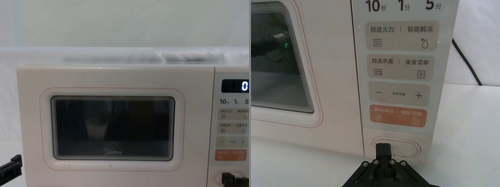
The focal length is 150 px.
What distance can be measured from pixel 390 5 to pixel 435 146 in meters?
0.21

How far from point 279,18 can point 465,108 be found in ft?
1.13

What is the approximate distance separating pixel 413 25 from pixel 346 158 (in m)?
0.19

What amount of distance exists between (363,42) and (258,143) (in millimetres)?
251

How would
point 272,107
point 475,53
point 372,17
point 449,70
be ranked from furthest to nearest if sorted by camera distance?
point 449,70 → point 475,53 → point 272,107 → point 372,17

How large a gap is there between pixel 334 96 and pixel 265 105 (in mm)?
113

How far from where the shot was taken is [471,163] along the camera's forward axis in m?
0.21

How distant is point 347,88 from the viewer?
0.16 m

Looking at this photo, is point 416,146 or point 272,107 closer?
point 416,146

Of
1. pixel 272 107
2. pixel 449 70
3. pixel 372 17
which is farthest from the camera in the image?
pixel 449 70

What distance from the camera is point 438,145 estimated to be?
23.8 centimetres

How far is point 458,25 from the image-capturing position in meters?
0.35

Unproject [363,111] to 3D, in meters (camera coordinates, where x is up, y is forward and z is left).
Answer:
(-0.018, 0.166, 0.013)

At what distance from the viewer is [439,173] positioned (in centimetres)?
19.7

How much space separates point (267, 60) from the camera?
16.9cm

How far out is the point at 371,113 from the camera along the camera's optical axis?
165 mm

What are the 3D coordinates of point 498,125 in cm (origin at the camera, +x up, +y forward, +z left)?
(-5.6, 27.1, -22.0)

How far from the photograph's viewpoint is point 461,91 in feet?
1.25

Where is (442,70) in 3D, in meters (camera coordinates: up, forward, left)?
(0.020, 0.126, -0.056)

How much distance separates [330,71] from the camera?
15.2 cm

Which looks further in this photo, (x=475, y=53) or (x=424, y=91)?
(x=475, y=53)

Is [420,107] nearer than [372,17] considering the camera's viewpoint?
No

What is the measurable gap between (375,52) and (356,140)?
113 millimetres
